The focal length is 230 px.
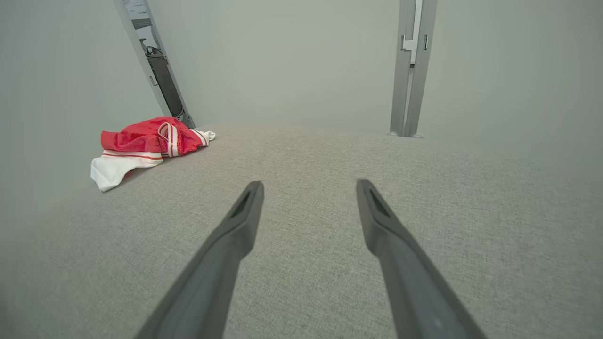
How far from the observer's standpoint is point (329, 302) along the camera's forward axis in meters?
0.184

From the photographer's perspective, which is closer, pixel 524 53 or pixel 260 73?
pixel 524 53

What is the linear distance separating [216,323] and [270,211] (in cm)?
21.6

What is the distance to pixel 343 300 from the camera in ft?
0.603

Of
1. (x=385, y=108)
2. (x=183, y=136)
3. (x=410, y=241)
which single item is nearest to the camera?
(x=410, y=241)

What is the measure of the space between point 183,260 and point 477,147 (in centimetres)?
43.8

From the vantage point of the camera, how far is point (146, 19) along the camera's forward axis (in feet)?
2.989

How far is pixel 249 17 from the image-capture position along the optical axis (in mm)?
734

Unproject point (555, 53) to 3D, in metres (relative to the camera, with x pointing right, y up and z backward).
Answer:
(0.531, 0.239, -0.450)

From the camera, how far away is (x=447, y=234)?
0.712 ft

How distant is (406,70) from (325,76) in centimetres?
23.4

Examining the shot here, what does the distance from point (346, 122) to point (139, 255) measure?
2.165 feet

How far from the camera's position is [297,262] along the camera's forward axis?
216 millimetres

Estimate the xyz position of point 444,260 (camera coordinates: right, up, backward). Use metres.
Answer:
(0.123, -0.079, -0.196)

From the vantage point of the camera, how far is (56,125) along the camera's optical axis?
63.8cm

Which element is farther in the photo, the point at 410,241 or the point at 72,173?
the point at 72,173

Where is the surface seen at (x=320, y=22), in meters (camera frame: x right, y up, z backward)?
(0.055, 0.410, -0.646)

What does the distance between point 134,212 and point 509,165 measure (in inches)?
20.19

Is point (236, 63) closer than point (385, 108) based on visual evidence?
No

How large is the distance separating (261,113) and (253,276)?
78.7 cm

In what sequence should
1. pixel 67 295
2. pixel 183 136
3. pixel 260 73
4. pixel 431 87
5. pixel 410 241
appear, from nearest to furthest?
1. pixel 410 241
2. pixel 67 295
3. pixel 183 136
4. pixel 431 87
5. pixel 260 73

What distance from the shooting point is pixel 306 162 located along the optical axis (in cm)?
35.6

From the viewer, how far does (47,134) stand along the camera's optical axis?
625mm
